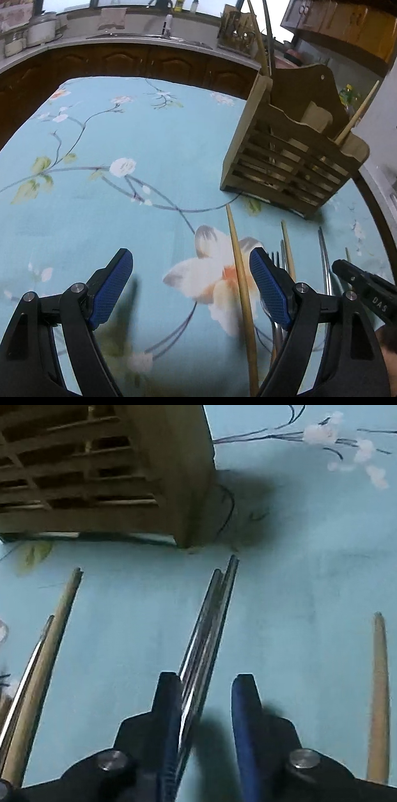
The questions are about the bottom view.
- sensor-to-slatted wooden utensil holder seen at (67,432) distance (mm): 147
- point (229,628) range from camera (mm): 156
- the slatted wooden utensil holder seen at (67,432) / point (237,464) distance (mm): 102
